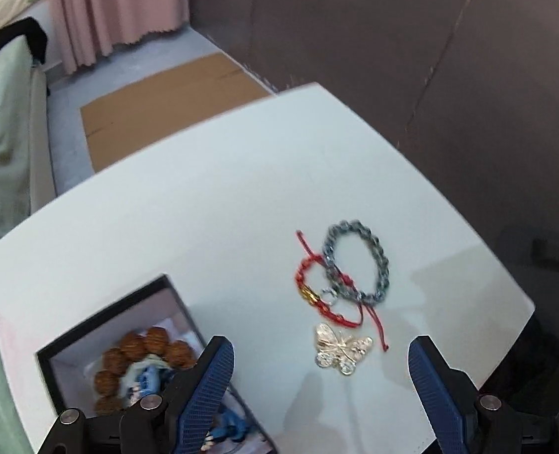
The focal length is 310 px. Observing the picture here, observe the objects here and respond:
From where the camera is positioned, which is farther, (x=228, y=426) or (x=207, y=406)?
(x=228, y=426)

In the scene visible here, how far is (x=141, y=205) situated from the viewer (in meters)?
0.26

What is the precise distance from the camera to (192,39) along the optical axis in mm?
1353

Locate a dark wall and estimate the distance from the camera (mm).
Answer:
[466, 39], 424 mm

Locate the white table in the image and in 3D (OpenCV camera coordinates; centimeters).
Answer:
[198, 193], at (-7.2, -3.1, 26.5)

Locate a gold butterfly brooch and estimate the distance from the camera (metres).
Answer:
[342,347], 0.201 metres

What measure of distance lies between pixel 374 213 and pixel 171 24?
1.63 metres

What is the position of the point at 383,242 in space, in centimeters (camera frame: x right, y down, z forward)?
(8.8, 1.2, 24.7)

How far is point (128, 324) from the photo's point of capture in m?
0.17

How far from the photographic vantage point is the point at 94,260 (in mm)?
225

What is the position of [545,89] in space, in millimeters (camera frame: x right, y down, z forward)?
(440, -260, 336)

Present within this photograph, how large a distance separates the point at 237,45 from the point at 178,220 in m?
1.19

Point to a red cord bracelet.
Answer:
(317,292)

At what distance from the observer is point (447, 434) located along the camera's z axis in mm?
59

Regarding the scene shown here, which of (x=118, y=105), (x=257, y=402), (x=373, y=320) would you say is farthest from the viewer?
(x=118, y=105)

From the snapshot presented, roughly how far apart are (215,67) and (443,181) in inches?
40.75

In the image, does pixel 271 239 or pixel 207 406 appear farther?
pixel 271 239

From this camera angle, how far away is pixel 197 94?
3.506 feet

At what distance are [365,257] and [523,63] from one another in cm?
48.6

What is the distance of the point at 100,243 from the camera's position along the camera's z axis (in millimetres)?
234

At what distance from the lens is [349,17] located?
633 millimetres

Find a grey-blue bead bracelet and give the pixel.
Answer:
(358,267)

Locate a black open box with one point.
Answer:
(153, 392)
